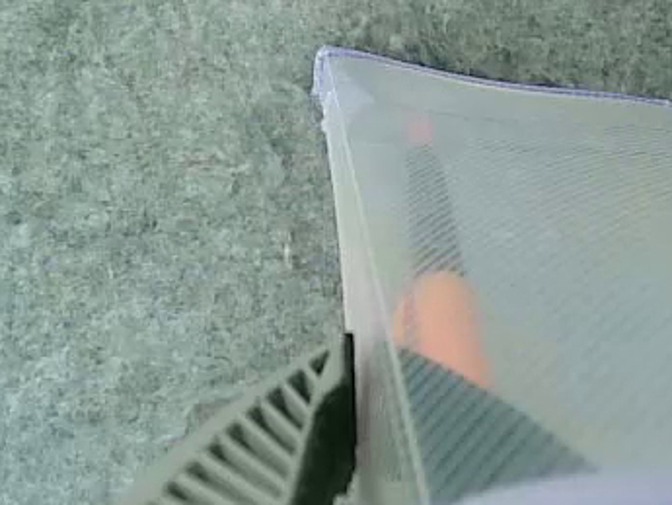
Query: What depth does the camera see the surface at [322, 371] at?
Result: Estimated at 12.9 cm.
Query: Which of the surface at [162, 310] or the surface at [223, 490] is the shorter distance from the camera?
Result: The surface at [223, 490] is in front.
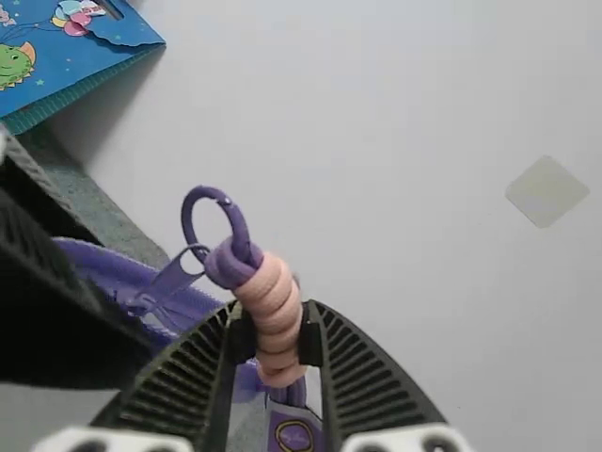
Query: What depth does the camera see the surface at [517, 87] at?
Result: Estimated at 44.3 cm.
Query: Which of the surface at [235, 104] or the surface at [463, 365] is the shorter distance from the camera?
Result: The surface at [463, 365] is in front.
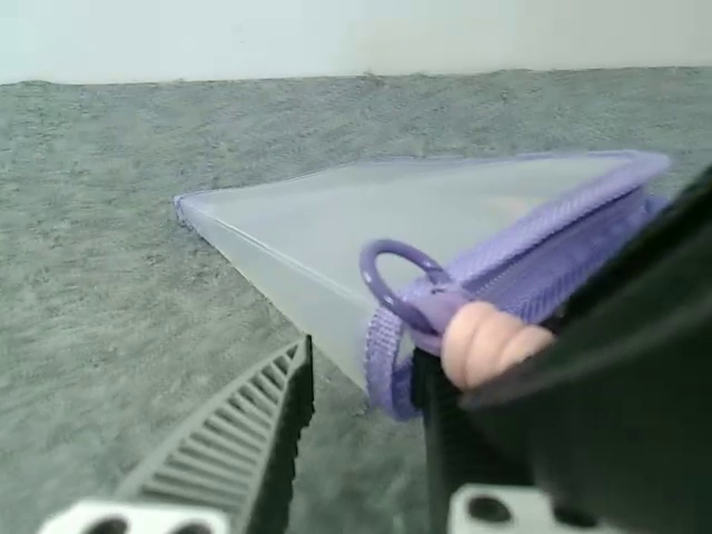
Query: What depth does the camera see the surface at [485, 69] at?
Result: Estimated at 48.5 cm.
Query: Which of the surface at [116, 412] or the surface at [415, 72] is the shorter distance from the camera?
Result: The surface at [116, 412] is in front.
